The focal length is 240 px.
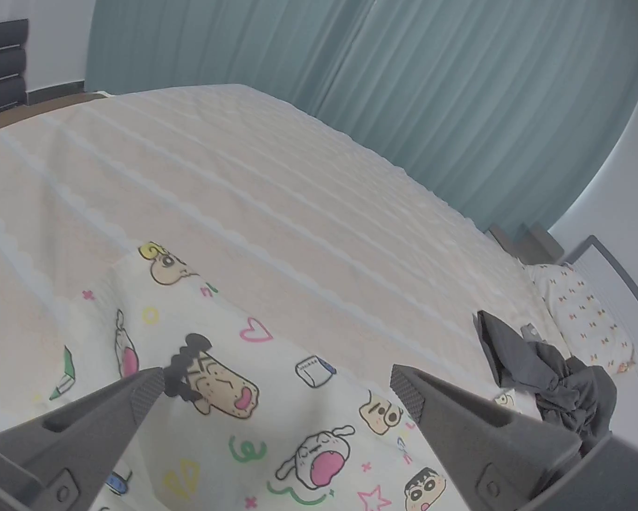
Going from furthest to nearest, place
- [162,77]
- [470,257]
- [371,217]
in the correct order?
[162,77]
[470,257]
[371,217]

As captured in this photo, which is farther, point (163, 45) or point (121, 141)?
point (163, 45)

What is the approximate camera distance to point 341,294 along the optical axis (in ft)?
0.855

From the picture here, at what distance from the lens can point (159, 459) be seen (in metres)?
0.083

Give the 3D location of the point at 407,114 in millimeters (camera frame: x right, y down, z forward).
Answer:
(467, -698, 1098)

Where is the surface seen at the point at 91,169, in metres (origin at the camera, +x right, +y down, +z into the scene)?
(-0.251, -0.099, 0.187)

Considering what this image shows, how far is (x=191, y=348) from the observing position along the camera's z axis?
0.444ft

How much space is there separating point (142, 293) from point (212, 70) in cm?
148.1

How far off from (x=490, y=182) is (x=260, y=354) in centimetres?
159.8

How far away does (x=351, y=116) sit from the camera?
1.143 metres

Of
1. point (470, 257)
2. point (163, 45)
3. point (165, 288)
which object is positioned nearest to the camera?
point (165, 288)

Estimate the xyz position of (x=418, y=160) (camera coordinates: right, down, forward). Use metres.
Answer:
(0.547, -0.501, 1.233)

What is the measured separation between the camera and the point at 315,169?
48.3 centimetres

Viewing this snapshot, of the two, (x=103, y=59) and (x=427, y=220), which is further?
(x=103, y=59)

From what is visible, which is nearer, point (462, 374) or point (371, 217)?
point (462, 374)

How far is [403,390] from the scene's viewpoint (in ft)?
0.298

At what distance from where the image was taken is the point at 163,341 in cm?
13.1

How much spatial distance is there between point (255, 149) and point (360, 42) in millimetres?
1007

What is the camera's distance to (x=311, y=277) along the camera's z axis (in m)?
0.256

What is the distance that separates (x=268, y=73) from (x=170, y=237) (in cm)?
127.3

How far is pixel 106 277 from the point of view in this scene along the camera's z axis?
0.126 metres

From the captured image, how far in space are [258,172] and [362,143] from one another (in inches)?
40.39

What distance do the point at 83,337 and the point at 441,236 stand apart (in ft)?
2.274
